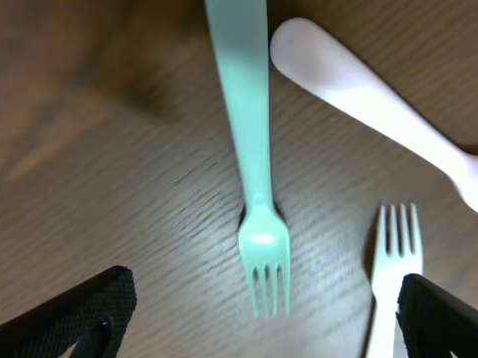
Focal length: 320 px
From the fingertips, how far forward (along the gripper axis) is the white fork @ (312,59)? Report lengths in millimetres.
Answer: 62
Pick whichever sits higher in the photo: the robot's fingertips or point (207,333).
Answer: The robot's fingertips.
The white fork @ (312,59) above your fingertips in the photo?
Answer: Yes.
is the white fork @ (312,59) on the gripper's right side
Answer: Yes.
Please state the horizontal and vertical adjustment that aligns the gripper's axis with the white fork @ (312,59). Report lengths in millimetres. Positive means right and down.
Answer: [18, -61]
